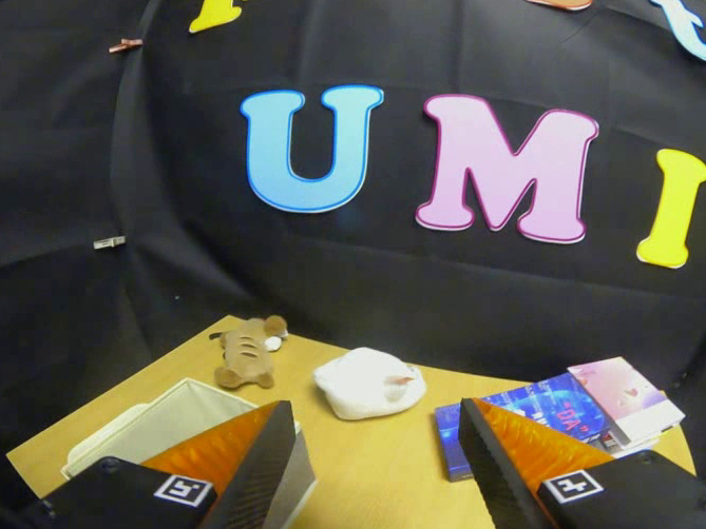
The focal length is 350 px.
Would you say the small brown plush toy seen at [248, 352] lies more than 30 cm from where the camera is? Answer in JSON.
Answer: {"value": true}
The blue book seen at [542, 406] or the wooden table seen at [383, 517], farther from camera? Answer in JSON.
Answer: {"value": "blue book"}
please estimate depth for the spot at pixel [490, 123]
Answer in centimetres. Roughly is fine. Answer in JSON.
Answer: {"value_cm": 59}
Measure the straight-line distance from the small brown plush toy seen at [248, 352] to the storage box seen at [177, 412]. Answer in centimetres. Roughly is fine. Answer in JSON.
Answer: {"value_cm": 26}
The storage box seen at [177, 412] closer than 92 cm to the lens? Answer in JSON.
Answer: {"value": true}
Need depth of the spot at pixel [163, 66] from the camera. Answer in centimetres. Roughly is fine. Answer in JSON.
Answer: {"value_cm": 78}
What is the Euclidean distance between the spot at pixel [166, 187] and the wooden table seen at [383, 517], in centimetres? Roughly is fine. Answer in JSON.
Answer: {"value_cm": 105}
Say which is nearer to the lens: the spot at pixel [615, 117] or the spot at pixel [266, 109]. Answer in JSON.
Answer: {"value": "spot at pixel [615, 117]"}
